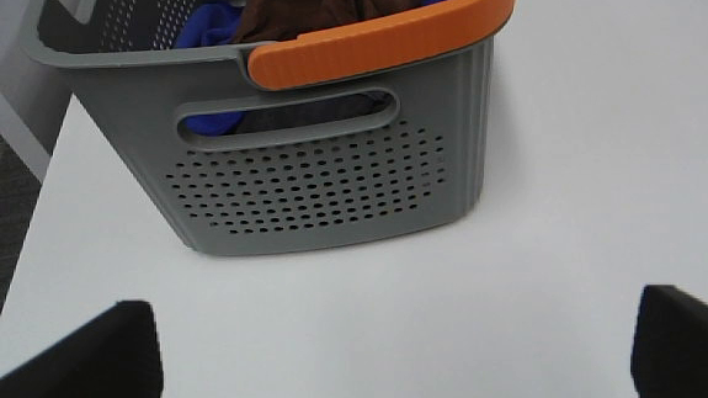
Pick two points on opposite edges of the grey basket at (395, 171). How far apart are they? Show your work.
Actual size ≈ 28.9 cm
Edges: (79, 7), (469, 208)
Size in the image = √((469 - 79)² + (208 - 7)²) = 439 px
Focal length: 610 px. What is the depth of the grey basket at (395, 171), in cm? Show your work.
Depth = focal length × actual size / size in the image = 610 × 28.9 / 439 = 40.2 cm
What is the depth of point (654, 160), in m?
0.466
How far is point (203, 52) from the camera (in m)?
0.290
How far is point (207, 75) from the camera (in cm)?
29.9
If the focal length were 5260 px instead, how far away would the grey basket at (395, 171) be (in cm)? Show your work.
Depth = focal length × actual size / size in the image = 5260 × 28.9 / 439 = 346.3 cm
